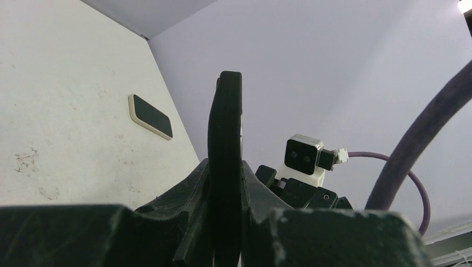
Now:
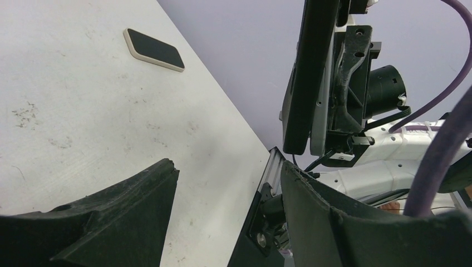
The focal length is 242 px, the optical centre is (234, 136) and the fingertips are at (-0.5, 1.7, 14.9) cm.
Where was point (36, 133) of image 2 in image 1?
[30, 180]
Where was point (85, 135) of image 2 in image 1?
[73, 189]
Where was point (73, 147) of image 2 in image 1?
[58, 199]
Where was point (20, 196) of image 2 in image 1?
out of view
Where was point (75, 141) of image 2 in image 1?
[63, 193]
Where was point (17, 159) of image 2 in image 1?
[4, 203]
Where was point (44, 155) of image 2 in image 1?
[30, 203]
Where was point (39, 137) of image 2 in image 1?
[31, 185]
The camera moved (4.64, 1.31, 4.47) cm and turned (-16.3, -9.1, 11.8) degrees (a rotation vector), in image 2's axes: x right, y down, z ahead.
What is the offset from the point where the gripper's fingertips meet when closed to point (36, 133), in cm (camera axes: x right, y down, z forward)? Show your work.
In image 1: (30, 180)
Lens distortion: small
Corrected for the turn = (30, 180) rotated by (16.3, 9.1, -11.8) degrees = (98, 142)
Parallax in x = 98 − 36 = 62 px
Pixels from centre = 98 − 234 = -136 px
Depth = (focal length × move right − pixels from centre × move ahead) / parallax = (242 × 4.64 − (-136) × 4.47) / 62 = (1122.88 − (-607.92)) / 62 = 1730.8 / 62 = 27.9 cm
Right of the camera ≈ -23.3 cm
Down from the camera ≈ -0.4 cm
Offset = (right, down, depth) − fingertips = (-23.3, -0.4, 27.9) − (-0.5, 1.7, 14.9) = (-22.8, -2.1, 13.0) cm
Between the fingers? no
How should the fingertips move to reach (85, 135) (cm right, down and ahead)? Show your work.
In image 1: (73, 189)
Lens distortion: small
Corrected for the turn = (73, 189) rotated by (16.3, 9.1, -11.8) degrees = (133, 143)
Parallax in x = 133 − 85 = 48 px
Pixels from centre = 133 − 234 = -101 px
Depth = (focal length × move right − pixels from centre × move ahead) / parallax = (242 × 4.64 − (-101) × 4.47) / 48 = (1122.88 − (-451.47)) / 48 = 1574.35 / 48 = 32.8 cm
Right of the camera ≈ -20.5 cm
Down from the camera ≈ -0.1 cm
Offset = (right, down, depth) − fingertips = (-20.5, -0.1, 32.8) − (-0.5, 1.7, 14.9) = (-20.0, -1.8, 17.9) cm
Between the fingers? no
